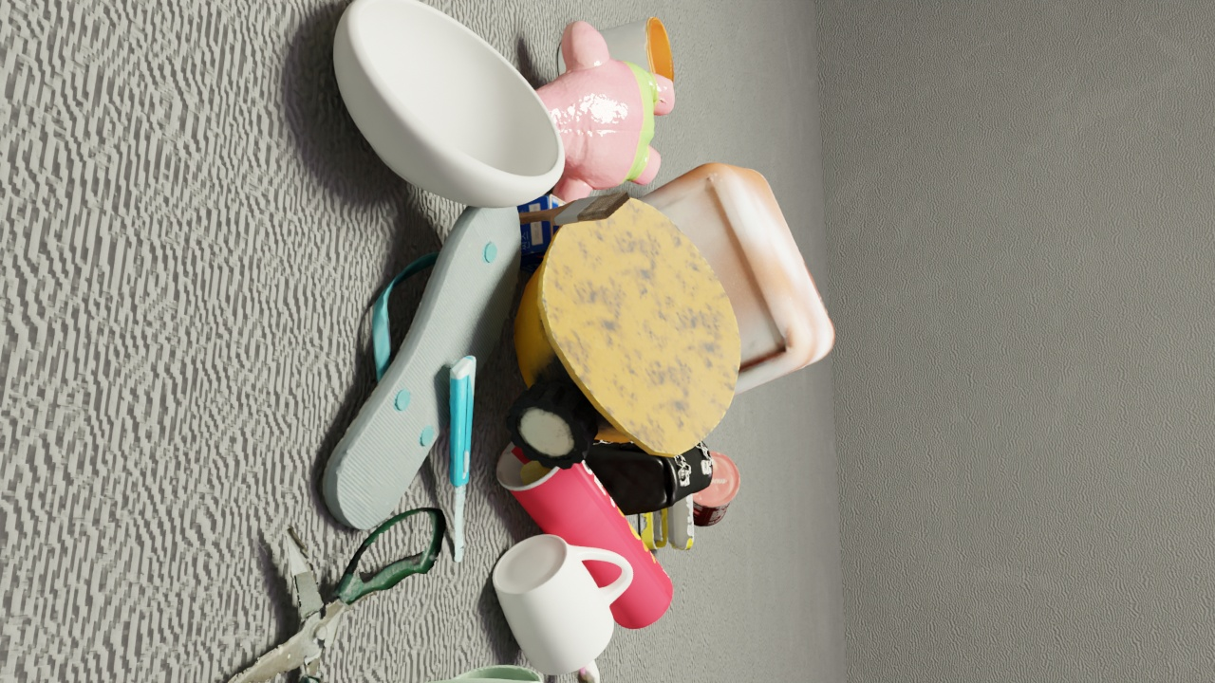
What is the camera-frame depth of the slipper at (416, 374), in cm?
62.1
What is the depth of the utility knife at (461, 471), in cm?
63.9
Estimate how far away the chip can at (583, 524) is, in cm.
78.8
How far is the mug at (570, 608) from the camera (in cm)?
73.1
